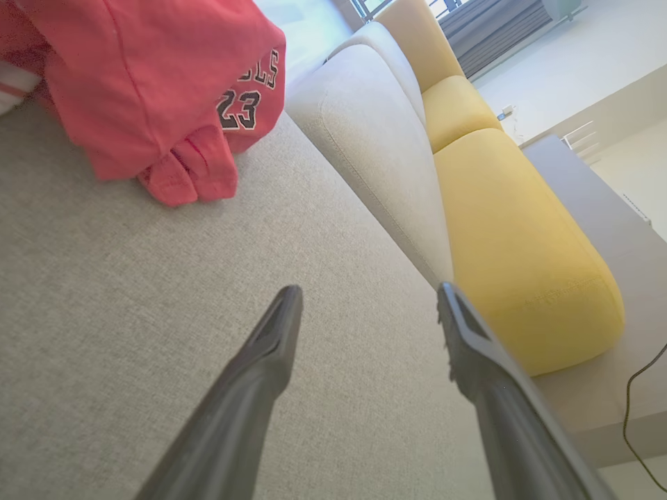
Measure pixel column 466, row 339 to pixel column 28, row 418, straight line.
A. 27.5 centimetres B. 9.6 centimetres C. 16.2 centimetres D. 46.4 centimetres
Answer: C.
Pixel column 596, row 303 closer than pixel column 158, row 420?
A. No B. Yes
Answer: A.
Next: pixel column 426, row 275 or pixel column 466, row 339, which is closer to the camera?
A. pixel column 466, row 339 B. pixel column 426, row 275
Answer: A.
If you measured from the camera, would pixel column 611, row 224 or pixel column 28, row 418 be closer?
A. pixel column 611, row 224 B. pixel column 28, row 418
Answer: B.
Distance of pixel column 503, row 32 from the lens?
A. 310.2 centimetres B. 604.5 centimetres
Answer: A.
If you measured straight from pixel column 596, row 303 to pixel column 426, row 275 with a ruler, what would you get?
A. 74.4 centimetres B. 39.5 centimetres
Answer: B.
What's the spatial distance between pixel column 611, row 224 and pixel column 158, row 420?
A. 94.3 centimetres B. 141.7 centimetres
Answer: B.
